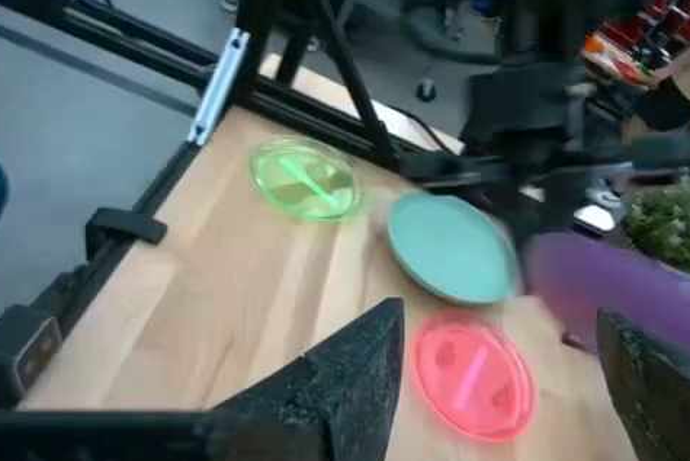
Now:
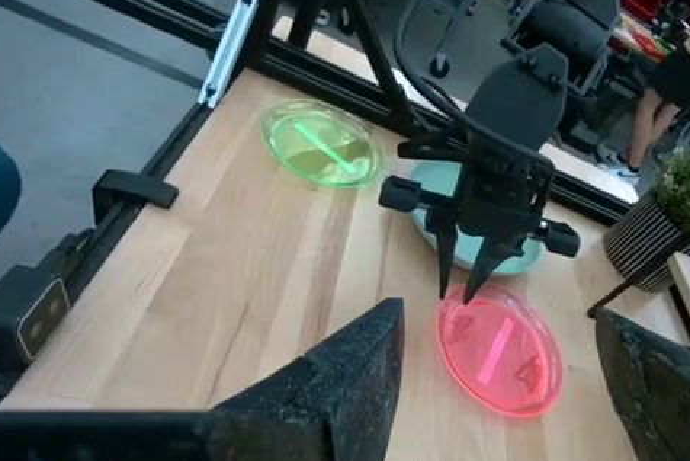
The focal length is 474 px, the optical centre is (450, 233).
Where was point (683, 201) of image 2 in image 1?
[650, 231]
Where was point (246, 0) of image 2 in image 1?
[235, 44]
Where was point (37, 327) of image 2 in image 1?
[30, 364]
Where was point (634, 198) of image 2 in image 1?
[609, 225]
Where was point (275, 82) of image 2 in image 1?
[262, 118]
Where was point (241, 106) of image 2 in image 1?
[229, 143]
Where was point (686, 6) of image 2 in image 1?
[664, 34]
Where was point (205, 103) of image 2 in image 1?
[194, 141]
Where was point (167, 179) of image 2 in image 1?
[157, 216]
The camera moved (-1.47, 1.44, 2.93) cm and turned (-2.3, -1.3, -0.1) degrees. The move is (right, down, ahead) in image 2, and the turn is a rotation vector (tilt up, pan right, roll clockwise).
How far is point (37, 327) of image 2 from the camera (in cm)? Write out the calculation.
Same point in image 1: (30, 364)
Lens distortion: small
Corrected for the turn = (30, 364) rotated by (2.3, 1.3, 0.1) degrees = (53, 341)
Disparity in x = 53 - 37 = 16 px
Pixels from centre = 53 - 450 = -397 px
Depth = (focal length × move right - pixels from centre × move ahead) / disparity = (474 × (-1.47) - (-397) × 2.93) / 16 = (-696.78 - (-1163.21)) / 16 = 466.43 / 16 = 29.2 cm
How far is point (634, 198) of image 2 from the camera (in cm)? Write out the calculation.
Same point in image 1: (609, 225)
Lens distortion: small
Corrected for the turn = (609, 225) rotated by (2.3, 1.3, 0.1) degrees = (621, 206)
Disparity in x = 621 - 634 = -13 px
Pixels from centre = 621 - 450 = 171 px
Depth = (focal length × move right - pixels from centre × move ahead) / disparity = (474 × (-1.47) - 171 × 2.93) / (-13) = (-696.78 - 501.03) / (-13) = -1197.81 / (-13) = 92.1 cm
